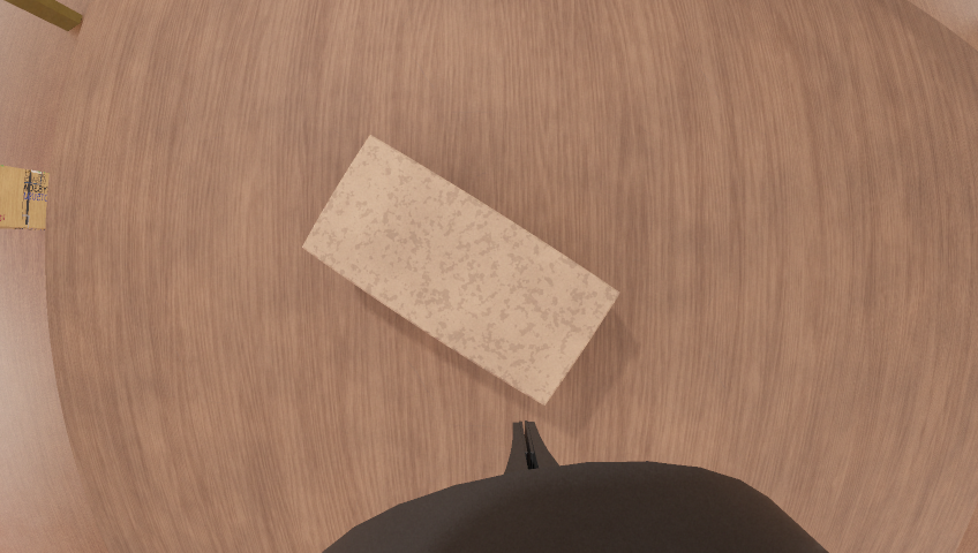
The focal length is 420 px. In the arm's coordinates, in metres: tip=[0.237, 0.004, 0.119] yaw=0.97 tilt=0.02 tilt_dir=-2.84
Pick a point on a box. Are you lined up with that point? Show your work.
Box: pixel (459, 270)
Going straight down, the gripper lands at: (515, 386)
Error right in the picture ≈ -0.023 m
Error up in the picture ≈ 0.058 m
Picture right, in the arm's axes = (cos(yaw), sin(yaw)) = (cos(0.97), sin(0.97)) = (0.565, 0.825)
Picture up, in the arm's axes = (-sin(yaw), cos(yaw)) = (-0.825, 0.565)
Move = error right × picture right + error up × picture up = -0.023 × (0.565, 0.825) + 0.058 × (-0.825, 0.565) = (-0.061, 0.014) m
Target = tip + move = (0.237, 0.004) + (-0.061, 0.014) = (0.176, 0.018) m
Length of the move = √((-0.061)² + 0.014²) = 0.063 m
Lined up (within 0.02 m)? 0.063 ≥ 0.02, so no
